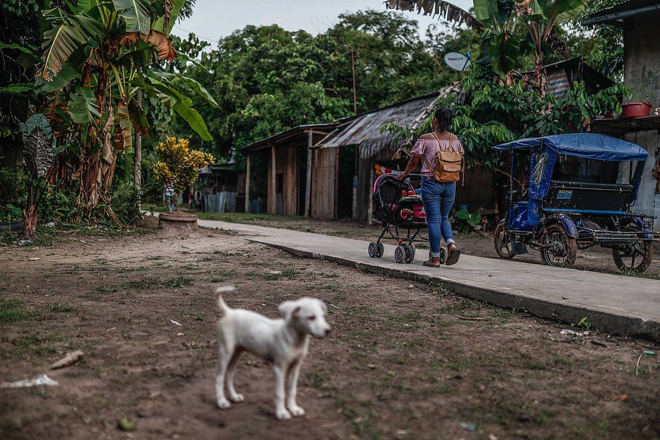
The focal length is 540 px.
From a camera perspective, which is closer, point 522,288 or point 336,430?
point 336,430

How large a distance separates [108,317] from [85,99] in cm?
682

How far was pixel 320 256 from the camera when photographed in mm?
7895

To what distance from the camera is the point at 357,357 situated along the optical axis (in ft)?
10.6

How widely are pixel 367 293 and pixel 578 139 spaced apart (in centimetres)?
484

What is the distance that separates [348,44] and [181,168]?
17575 mm

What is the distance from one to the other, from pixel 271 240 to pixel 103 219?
11.9ft

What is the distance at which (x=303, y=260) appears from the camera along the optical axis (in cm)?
793

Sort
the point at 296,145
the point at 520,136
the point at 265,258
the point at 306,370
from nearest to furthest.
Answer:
the point at 306,370 → the point at 265,258 → the point at 520,136 → the point at 296,145

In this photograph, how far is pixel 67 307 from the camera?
4.38 meters

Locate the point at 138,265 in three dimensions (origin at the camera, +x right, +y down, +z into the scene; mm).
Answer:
(-2513, 597, 7047)

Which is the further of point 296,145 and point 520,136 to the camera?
point 296,145

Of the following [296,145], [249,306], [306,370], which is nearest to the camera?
[306,370]

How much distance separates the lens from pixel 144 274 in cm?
627

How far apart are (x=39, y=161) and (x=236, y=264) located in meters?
4.70

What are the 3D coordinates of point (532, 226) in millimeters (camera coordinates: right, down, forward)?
(3023, 95, 8016)

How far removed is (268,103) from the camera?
79.1 feet

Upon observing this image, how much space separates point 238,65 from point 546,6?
17.2 metres

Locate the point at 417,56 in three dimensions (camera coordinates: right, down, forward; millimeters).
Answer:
(4432, -8238, 27078)

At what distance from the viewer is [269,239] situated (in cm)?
1041

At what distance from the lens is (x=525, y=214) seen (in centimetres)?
819

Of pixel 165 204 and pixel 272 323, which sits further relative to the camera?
pixel 165 204

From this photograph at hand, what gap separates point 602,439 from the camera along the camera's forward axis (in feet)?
7.32
